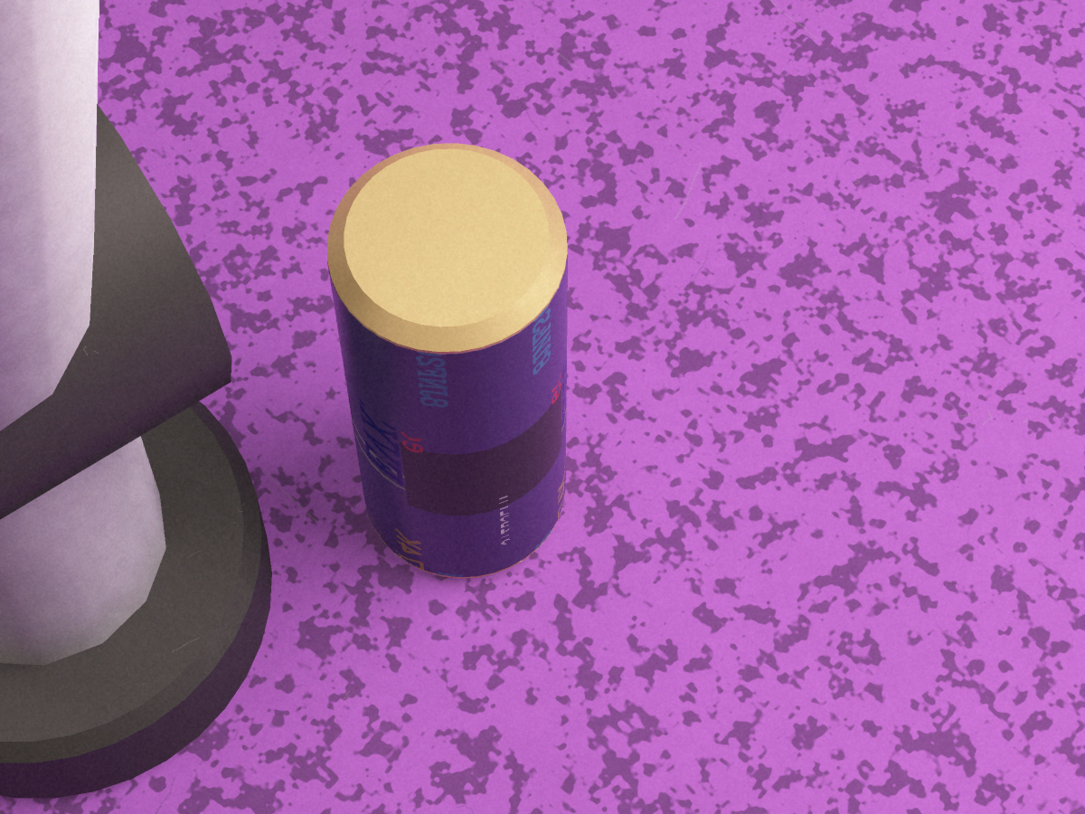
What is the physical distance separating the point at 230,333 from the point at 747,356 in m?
0.141

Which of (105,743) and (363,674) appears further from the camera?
(363,674)

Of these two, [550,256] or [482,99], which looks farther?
[482,99]

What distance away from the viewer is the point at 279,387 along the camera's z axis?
70.8 cm

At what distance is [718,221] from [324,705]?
0.177 meters

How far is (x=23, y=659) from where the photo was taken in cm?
63.3

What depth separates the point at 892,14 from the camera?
29.97 inches

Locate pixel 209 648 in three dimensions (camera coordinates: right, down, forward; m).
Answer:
(-0.081, 0.059, 0.638)

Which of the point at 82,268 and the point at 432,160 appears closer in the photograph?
the point at 82,268

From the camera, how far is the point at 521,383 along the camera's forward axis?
0.591 metres

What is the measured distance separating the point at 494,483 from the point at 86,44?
291 millimetres

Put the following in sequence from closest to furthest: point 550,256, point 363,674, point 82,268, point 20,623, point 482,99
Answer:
point 82,268
point 550,256
point 20,623
point 363,674
point 482,99

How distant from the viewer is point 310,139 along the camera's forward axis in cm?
74.3

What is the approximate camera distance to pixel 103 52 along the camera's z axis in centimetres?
75.6

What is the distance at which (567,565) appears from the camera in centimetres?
68.4

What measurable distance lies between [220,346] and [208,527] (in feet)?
0.402

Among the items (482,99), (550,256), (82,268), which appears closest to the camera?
(82,268)

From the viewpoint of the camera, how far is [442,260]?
571 millimetres

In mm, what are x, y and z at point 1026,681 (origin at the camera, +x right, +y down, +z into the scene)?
(124, 70, 670)

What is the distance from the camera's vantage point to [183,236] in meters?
0.729

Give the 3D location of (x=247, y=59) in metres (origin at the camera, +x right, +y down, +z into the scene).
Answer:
(-0.085, -0.100, 0.755)

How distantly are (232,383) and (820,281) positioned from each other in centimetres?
16.3

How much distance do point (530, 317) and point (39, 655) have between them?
154mm
